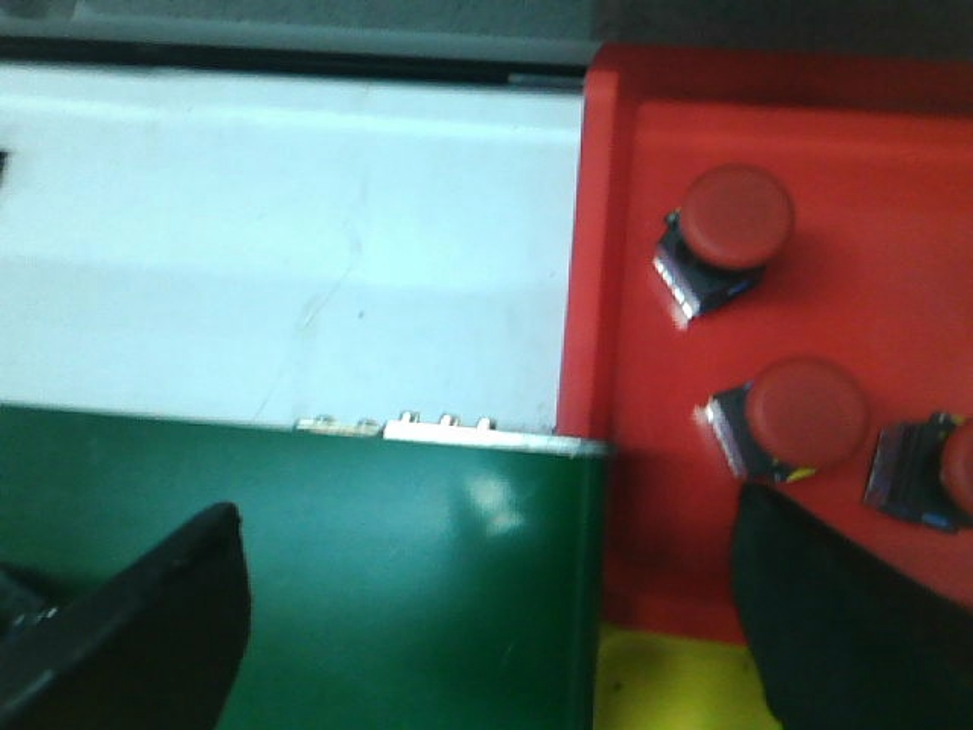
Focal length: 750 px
Question: How far must the fingertips go to be at the red button at pixel (738, 209)? Roughly is fine. Write numbers in words.
Answer: eighteen centimetres

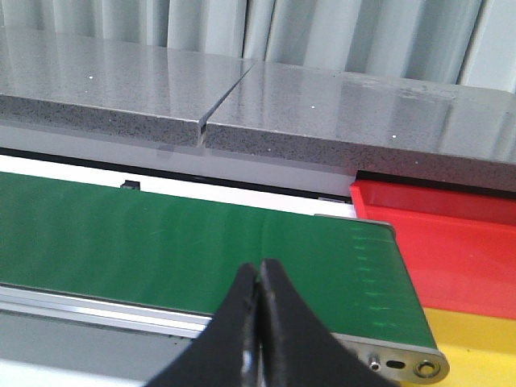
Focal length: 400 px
Question: How far must the fingertips go to be at the yellow tray at pixel (477, 344)? Roughly is fine. Write numbers in words.
Answer: thirty-one centimetres

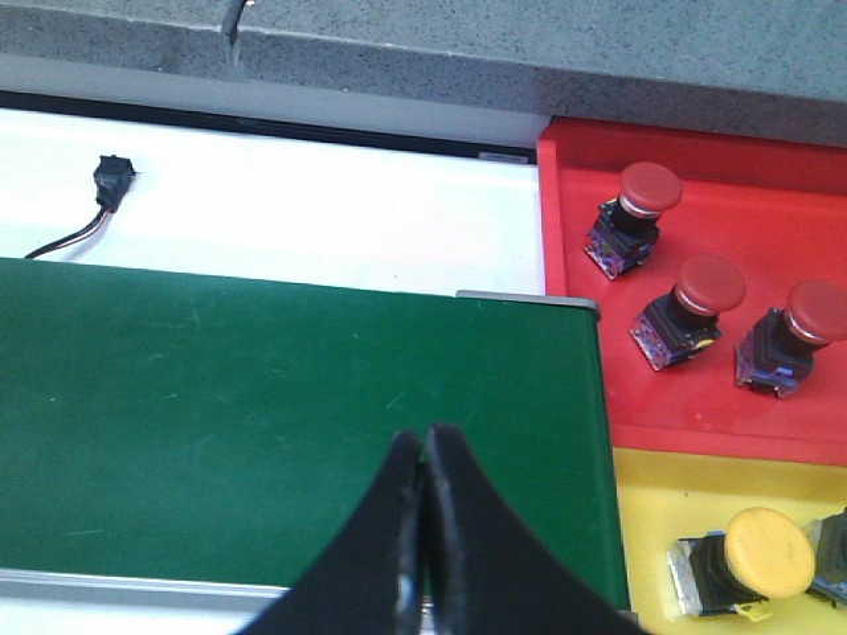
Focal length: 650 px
Question: How far must the fingertips go to be at the yellow tray at pixel (675, 496)? Roughly is fine. Write numbers in words.
Answer: thirty centimetres

